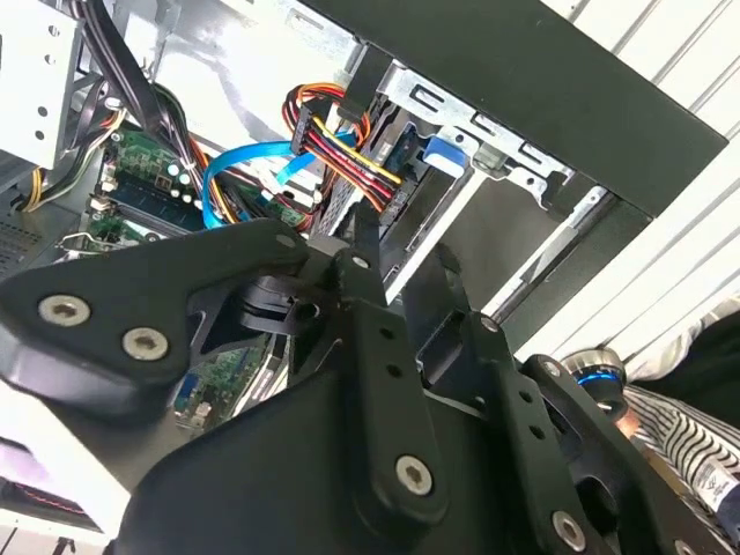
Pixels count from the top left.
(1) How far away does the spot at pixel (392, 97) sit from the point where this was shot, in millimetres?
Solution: About 159 mm
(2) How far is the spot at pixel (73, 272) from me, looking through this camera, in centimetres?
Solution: About 7.2 cm
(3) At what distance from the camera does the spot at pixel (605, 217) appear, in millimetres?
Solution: About 182 mm
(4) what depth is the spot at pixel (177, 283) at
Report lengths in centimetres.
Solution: About 8.0 cm
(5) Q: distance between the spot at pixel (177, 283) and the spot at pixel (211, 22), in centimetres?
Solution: About 27.8 cm
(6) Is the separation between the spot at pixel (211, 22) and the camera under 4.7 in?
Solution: No
